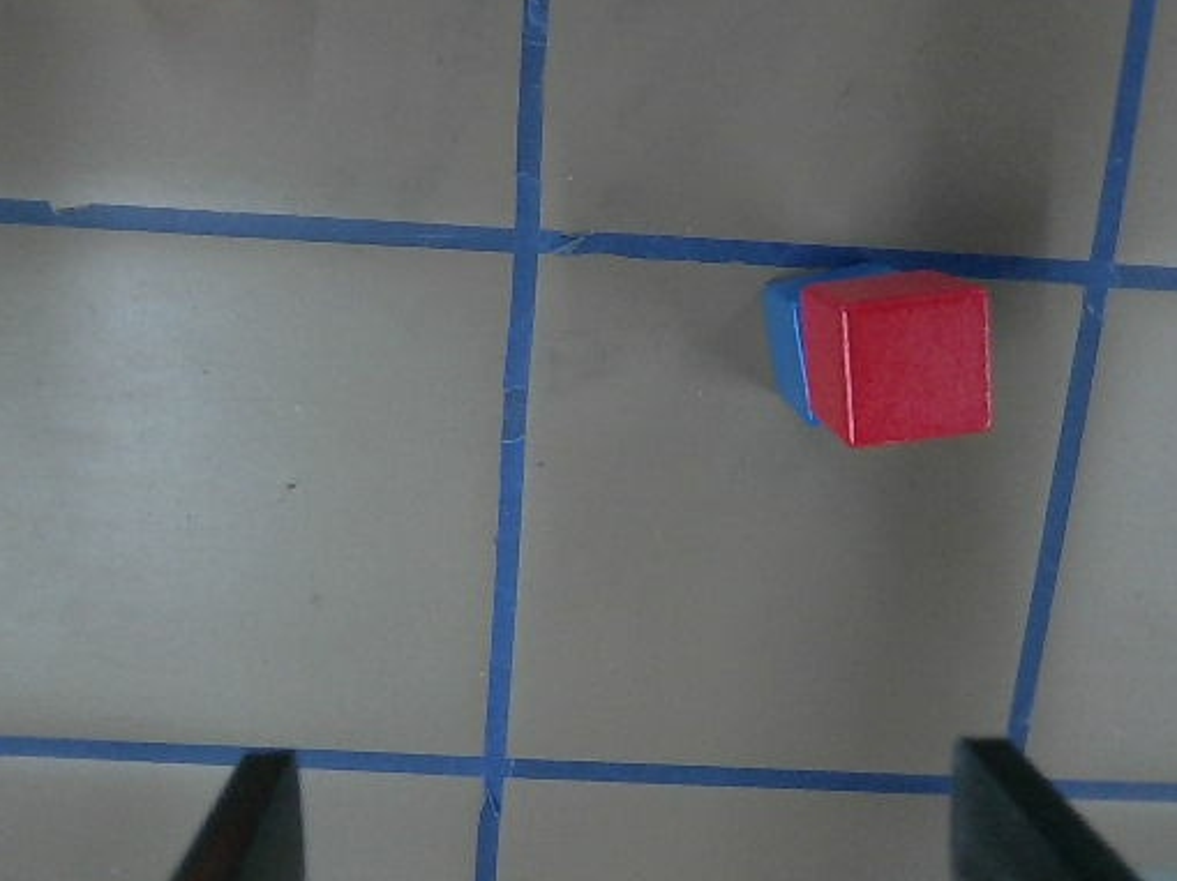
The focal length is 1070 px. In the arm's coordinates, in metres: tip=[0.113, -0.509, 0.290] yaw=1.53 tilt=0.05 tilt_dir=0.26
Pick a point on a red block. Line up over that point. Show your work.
Red block: pixel (896, 342)
Spot straight below the gripper: (559, 409)
Gap right in the image ≈ 0.108 m
Gap up in the image ≈ 0.037 m
Image right, in the arm's axes = (cos(yaw), sin(yaw)) = (cos(1.53), sin(1.53)) = (0.041, 0.999)
Image up, in the arm's axes = (-sin(yaw), cos(yaw)) = (-0.999, 0.041)
Move = gap right × image right + gap up × image up = 0.108 × (0.041, 0.999) + 0.037 × (-0.999, 0.041) = (-0.033, 0.109) m
Target = tip + move = (0.113, -0.509) + (-0.033, 0.109) = (0.080, -0.400) m
Distance to move = √((-0.033)² + 0.109²) = 0.114 m
Lined up before the move (within 0.02 m)? 0.114 ≥ 0.02, so no
